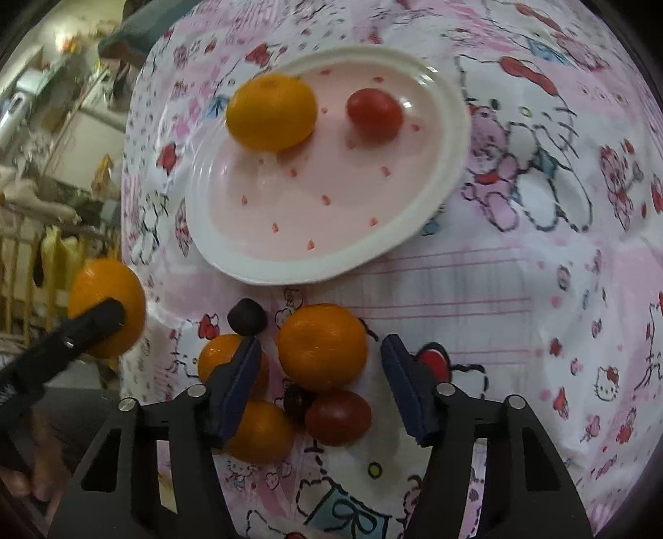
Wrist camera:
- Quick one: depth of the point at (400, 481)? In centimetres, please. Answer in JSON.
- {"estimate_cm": 9.4}
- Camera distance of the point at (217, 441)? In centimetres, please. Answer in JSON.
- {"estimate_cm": 6.1}
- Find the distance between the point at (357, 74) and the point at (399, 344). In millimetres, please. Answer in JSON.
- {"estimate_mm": 190}
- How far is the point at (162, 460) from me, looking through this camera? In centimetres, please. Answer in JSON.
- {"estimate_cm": 16.2}
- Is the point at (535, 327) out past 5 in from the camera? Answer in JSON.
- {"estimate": false}
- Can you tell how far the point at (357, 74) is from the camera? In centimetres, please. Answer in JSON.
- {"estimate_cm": 15.1}
